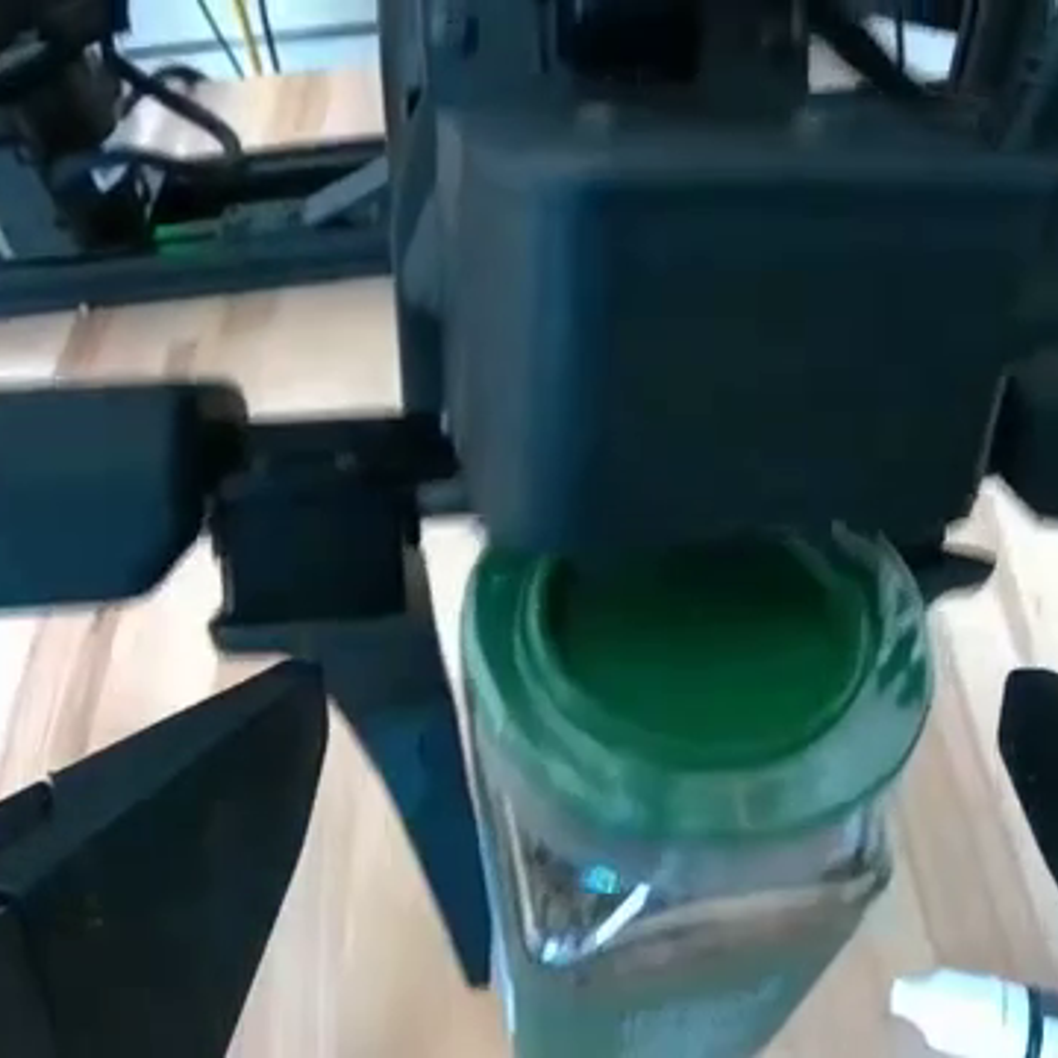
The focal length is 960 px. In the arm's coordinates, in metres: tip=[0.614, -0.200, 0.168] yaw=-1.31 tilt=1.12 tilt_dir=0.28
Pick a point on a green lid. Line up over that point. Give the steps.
Green lid: pixel (697, 636)
Going straight down, the gripper lands at: (669, 701)
Gap right in the image ≈ 0.001 m
Gap up in the image ≈ -0.013 m (as if seen from straight overhead; perspective puts the point's pixel above the landing spot)
Image right, in the arm's axes = (cos(yaw), sin(yaw)) = (cos(-1.31), sin(-1.31)) = (0.258, -0.966)
Image up, in the arm's axes = (-sin(yaw), cos(yaw)) = (0.966, 0.258)
Move = gap right × image right + gap up × image up = 0.001 × (0.258, -0.966) + (-0.013) × (0.966, 0.258) = (-0.012, -0.004) m
Target = tip + move = (0.614, -0.200) + (-0.012, -0.004) = (0.602, -0.204) m
Distance to move = √((-0.012)² + (-0.004)²) = 0.013 m
Lined up before the move (within 0.02 m)? 0.013 < 0.02, so yes
